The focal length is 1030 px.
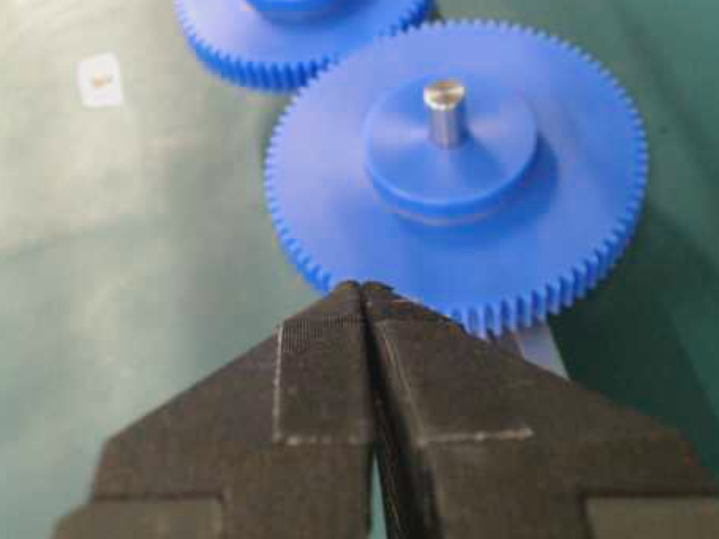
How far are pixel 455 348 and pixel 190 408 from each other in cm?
3.5

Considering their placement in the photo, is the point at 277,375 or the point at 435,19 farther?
the point at 435,19

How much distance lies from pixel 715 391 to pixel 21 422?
23.4 cm

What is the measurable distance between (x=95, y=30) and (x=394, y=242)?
0.223 m

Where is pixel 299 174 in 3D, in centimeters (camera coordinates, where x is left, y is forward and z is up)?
(2.0, 33.7, 3.1)

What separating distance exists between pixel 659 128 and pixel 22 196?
253 mm

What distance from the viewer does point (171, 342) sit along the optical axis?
0.367m

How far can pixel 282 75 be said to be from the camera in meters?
0.365

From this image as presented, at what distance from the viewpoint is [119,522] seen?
8.3 cm

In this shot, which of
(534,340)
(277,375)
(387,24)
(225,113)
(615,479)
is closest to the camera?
(615,479)

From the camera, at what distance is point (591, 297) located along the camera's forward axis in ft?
1.161

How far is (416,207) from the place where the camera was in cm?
31.5

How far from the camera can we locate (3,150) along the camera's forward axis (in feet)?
1.419

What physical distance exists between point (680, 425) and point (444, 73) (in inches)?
5.34

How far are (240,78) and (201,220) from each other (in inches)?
2.30

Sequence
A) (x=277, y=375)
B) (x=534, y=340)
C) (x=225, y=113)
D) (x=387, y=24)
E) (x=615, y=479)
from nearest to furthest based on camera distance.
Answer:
(x=615, y=479) → (x=277, y=375) → (x=534, y=340) → (x=387, y=24) → (x=225, y=113)

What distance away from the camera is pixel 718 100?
39.4cm

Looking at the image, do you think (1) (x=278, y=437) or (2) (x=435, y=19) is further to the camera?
(2) (x=435, y=19)

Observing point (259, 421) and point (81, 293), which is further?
point (81, 293)

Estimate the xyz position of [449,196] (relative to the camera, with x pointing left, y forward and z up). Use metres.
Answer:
(-0.027, 0.310, 0.022)

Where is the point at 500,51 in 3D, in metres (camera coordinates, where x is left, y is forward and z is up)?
(-0.048, 0.354, 0.075)

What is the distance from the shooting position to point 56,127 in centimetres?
43.6

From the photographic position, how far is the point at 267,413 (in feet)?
0.335
